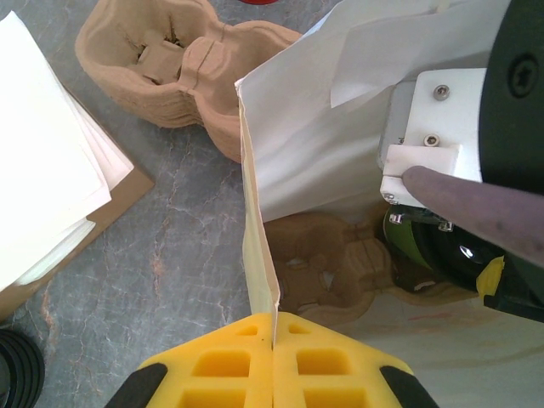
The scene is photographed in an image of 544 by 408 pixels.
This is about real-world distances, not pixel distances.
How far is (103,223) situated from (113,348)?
0.391 ft

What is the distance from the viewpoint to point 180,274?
0.332m

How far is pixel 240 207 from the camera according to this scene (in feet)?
1.140

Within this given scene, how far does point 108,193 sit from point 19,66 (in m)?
0.149

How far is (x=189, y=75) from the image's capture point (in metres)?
0.268

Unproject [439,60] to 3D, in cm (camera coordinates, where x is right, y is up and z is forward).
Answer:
(6.7, 5.6, 12.9)

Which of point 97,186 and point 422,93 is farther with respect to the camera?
point 97,186

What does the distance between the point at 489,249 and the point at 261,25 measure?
23.5cm

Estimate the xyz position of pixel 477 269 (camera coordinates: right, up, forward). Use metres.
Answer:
(0.124, -0.038, 0.196)

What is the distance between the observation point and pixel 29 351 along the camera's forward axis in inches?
11.45

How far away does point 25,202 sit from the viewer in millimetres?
283

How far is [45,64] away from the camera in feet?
1.008

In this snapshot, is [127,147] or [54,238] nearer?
[54,238]

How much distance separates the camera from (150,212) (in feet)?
1.128

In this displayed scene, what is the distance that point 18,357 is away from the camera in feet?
0.903

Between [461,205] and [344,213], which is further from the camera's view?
[344,213]

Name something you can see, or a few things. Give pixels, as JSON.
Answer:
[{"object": "paper bag", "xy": [315, 153]}]

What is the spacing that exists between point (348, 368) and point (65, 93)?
1.126ft
